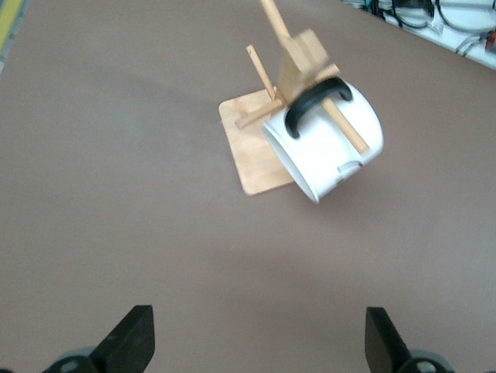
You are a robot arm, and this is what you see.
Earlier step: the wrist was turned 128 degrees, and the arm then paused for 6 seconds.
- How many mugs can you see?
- There is one mug.
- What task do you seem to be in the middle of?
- It looks like a mug is being hung on a wooden rack or taken off it.
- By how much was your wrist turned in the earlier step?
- My wrist was turned 128 degrees.
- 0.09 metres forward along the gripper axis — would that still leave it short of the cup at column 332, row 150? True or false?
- true
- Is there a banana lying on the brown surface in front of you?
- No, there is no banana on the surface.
